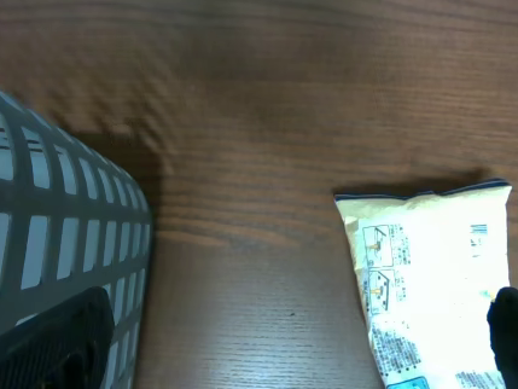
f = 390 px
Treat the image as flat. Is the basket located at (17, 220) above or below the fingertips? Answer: above
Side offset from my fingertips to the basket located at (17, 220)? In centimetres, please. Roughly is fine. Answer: left by 10cm
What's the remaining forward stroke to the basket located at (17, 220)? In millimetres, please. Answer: 45mm
